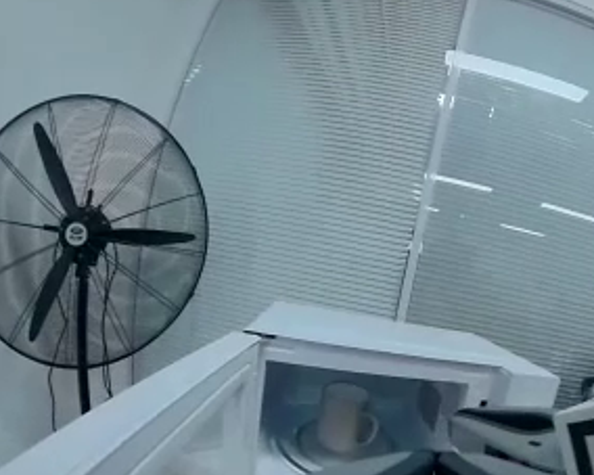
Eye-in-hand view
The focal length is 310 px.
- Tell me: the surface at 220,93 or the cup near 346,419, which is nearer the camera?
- The cup near 346,419
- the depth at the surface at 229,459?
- 31.0 centimetres
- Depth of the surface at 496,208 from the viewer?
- 92.9 centimetres
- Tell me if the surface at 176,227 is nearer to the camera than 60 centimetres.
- No
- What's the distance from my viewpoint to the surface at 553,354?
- 78.4 centimetres
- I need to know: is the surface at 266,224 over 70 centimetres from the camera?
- Yes
